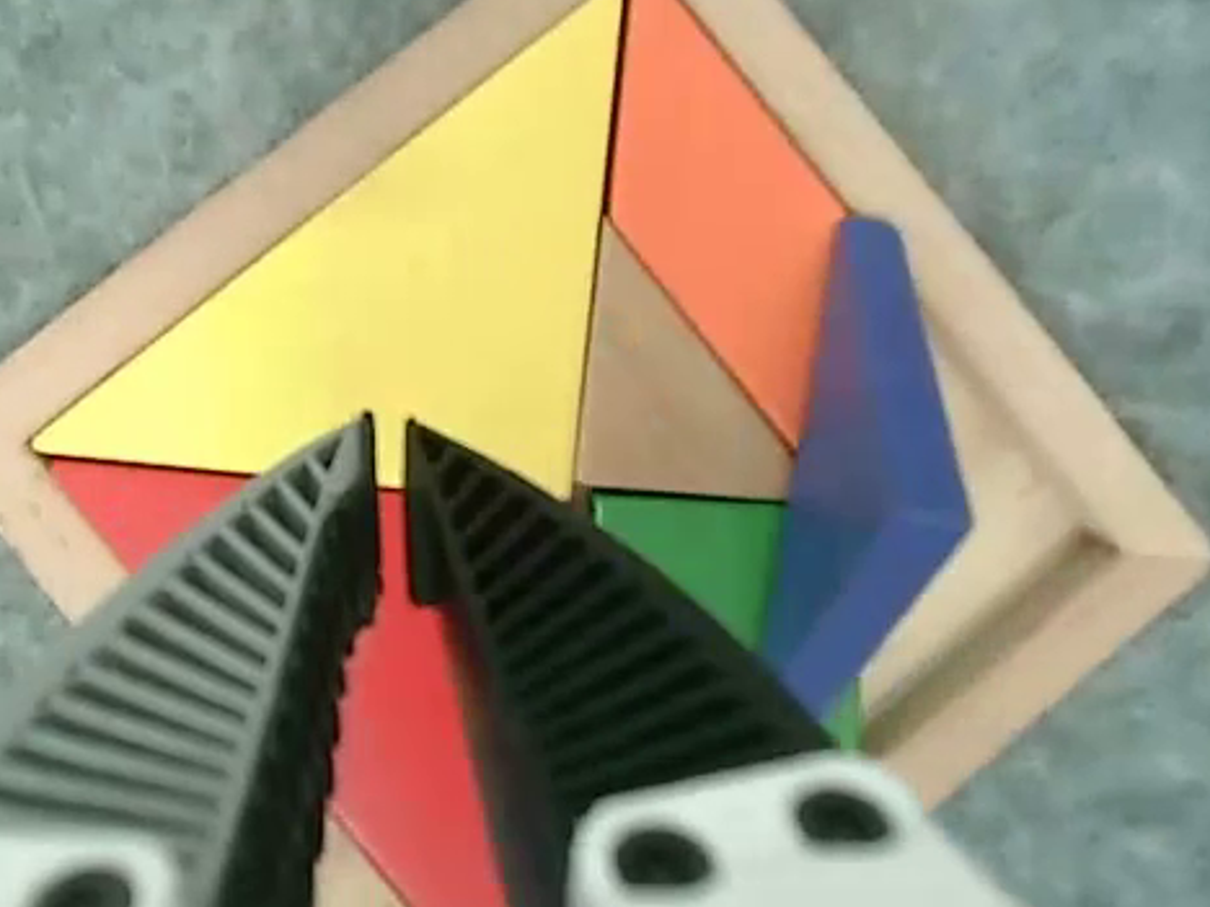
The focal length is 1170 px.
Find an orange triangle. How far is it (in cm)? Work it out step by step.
Position in the image: (717, 189)
Opposite edges: (643, 265), (795, 145)
Span in pixels = √((795 − 643)² + (265 − 145)²) = 194 px
Real span ≈ 2.4 cm
Distance from the camera = focal length × real span / span in pixels = 1170 × 2.4 / 194 = 14.5 cm
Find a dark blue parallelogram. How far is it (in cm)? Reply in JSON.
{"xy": [859, 463], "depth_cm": 12.4}
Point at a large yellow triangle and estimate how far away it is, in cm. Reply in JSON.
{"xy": [383, 293], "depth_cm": 14.3}
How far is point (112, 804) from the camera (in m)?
0.078
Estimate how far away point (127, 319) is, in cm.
14.2
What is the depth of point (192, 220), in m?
0.143
